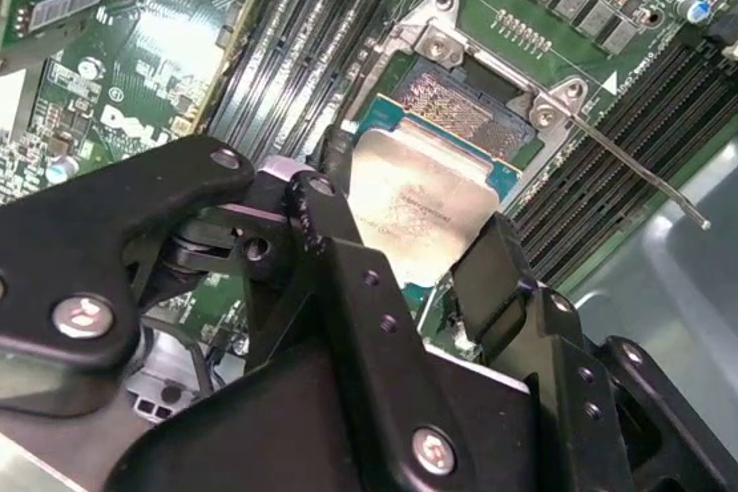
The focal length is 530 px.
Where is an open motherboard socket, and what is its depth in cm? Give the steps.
Position in the image: (467, 108)
Endpoints: (404, 77), (524, 147)
Span in the image = √((524 - 404)² + (147 - 77)²) = 139 px
Physical span ≈ 5.1 cm
Distance = focal length × physical span / span in the image = 530 × 5.1 / 139 = 19.4 cm
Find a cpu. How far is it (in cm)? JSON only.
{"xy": [420, 202], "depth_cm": 14.3}
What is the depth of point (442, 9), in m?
0.171
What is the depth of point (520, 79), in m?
0.177
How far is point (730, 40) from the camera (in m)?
0.158
